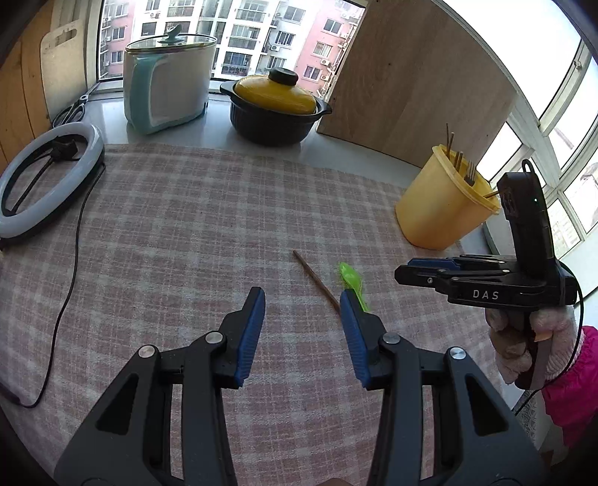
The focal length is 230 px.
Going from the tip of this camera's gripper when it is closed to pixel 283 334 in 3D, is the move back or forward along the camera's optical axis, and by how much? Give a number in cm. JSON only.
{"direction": "forward", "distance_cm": 7.6}

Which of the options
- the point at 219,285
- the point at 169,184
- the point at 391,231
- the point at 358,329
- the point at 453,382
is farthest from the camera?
the point at 391,231

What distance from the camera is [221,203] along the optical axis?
0.882 feet

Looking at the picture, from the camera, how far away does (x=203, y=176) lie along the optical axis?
0.284 m

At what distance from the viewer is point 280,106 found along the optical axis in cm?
30.9

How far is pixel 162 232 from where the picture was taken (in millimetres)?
220

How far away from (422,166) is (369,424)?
24.06 inches

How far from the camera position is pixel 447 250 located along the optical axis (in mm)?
379

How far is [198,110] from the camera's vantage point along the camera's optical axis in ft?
1.123

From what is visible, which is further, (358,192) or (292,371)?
(358,192)

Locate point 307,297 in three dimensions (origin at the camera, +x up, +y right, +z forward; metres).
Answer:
(-0.065, 0.007, 0.238)

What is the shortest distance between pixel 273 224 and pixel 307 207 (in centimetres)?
6.0

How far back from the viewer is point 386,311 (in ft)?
0.847

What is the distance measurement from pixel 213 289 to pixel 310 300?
3.95 inches

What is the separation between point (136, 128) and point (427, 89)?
0.577 metres

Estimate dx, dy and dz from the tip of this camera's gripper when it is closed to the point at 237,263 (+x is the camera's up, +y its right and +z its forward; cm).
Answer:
(0.7, -6.5, 10.3)

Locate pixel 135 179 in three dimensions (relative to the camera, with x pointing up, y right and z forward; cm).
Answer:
(7.5, -21.9, 24.2)

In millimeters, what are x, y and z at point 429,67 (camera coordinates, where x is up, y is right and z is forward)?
(369, 282, 342)

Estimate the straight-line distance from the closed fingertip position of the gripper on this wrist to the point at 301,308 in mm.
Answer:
105

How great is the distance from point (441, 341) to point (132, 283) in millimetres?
384

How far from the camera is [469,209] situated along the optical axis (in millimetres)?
255

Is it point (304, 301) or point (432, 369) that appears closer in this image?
point (432, 369)

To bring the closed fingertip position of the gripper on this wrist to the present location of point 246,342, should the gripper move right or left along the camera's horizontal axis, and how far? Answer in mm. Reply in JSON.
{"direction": "left", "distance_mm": 20}

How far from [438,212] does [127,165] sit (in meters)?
0.450

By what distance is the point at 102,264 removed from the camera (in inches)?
6.80

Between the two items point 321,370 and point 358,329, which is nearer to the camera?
point 358,329

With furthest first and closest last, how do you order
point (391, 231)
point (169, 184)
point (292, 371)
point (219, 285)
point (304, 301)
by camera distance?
point (391, 231)
point (169, 184)
point (304, 301)
point (219, 285)
point (292, 371)
